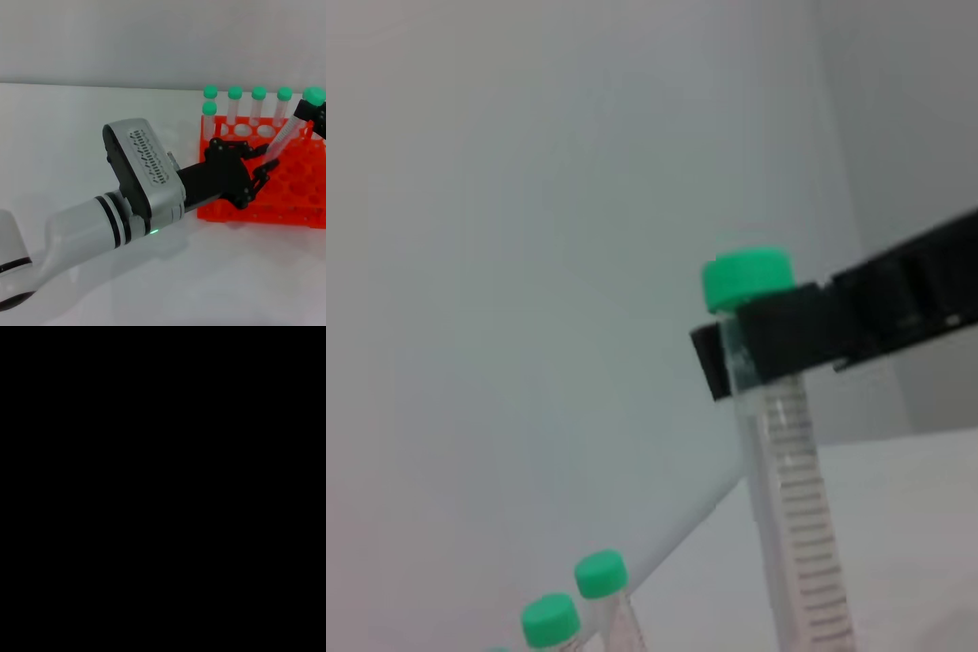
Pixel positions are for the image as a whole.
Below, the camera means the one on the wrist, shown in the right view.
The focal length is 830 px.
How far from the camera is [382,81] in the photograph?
0.489 metres

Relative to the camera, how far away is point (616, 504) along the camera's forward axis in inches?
23.25

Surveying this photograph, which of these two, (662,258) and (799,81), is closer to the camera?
(662,258)

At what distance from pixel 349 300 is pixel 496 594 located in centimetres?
18.8

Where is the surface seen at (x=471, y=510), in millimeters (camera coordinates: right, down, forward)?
(-105, 107, 477)

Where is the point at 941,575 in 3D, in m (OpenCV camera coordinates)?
(0.160, 0.139, 0.469)

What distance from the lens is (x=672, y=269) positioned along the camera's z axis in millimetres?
722

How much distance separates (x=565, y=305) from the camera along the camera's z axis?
0.589 meters

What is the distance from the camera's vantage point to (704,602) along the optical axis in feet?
1.719

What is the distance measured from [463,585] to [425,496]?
5.6cm

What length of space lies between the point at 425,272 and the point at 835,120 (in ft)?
2.477

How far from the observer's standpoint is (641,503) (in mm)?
615

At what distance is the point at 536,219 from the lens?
0.583 meters

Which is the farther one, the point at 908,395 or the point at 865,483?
the point at 908,395

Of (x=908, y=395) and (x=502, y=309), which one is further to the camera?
(x=908, y=395)

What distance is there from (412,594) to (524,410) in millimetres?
139

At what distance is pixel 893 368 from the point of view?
1.098 meters
